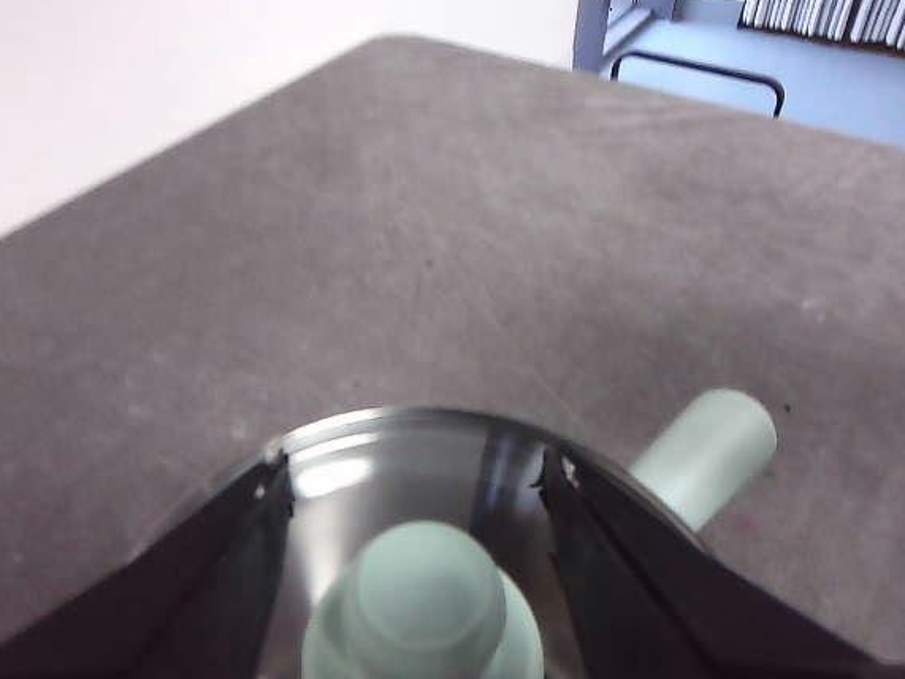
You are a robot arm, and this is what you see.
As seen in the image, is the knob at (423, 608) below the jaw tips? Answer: Yes.
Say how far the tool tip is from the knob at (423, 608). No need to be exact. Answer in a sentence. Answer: From the end effector fingertips to the knob at (423, 608) it is 1 in.
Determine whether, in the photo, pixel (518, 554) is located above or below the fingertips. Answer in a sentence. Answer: In the photo, pixel (518, 554) is below the fingertips.
